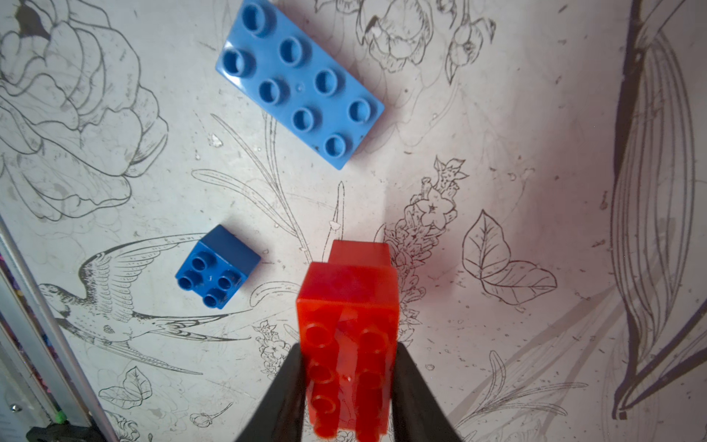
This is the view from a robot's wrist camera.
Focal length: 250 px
How big is the sideways gap from the hand to the short blue brick at (276, 65), and which way in inches?
left by 1.1 in
In the wrist cam, what up/down offset separates the end effector's pointing axis from the short blue brick at (276, 65) in inches?
up by 3.7 in
What's the along-axis gap between the gripper tips and the short blue brick at (276, 65) in inches?
1.9 in
